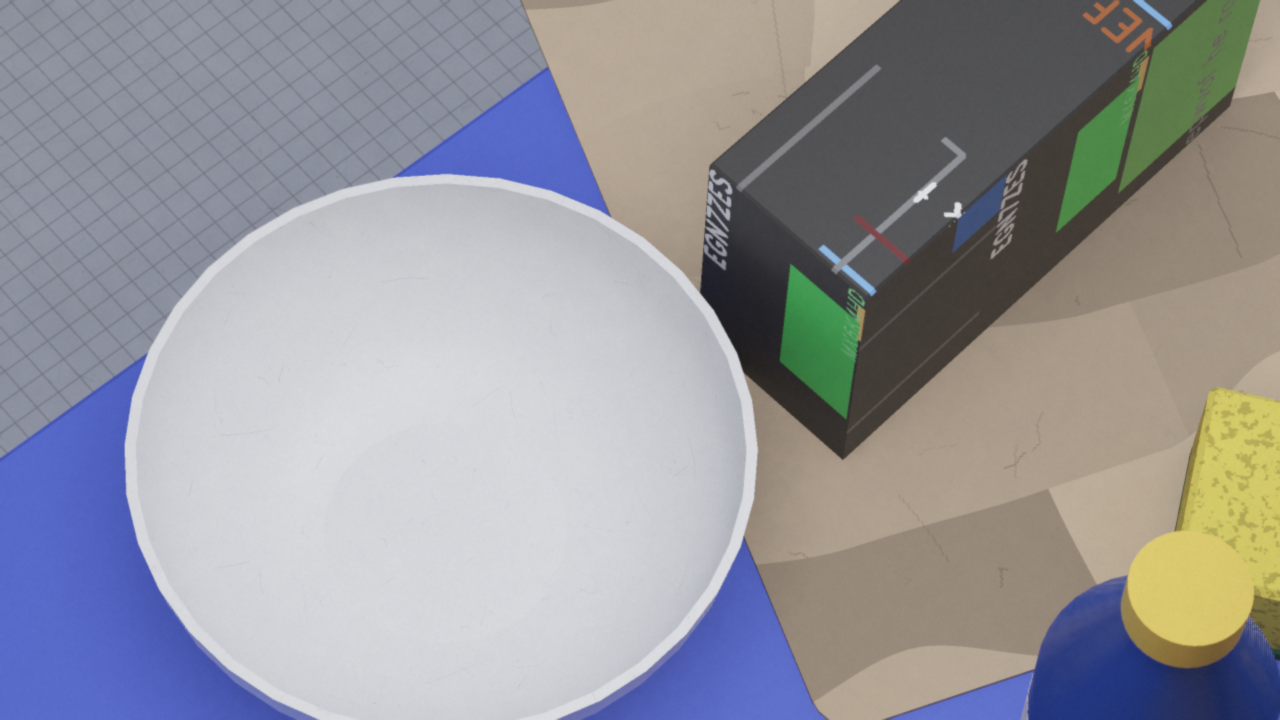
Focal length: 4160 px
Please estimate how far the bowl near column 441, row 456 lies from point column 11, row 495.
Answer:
0.12 m.
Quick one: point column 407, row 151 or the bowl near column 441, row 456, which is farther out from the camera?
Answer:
Point column 407, row 151.
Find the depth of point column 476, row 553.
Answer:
1.19 m.
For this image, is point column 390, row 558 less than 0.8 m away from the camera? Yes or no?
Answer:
No.
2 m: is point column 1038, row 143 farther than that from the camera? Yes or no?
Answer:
No.
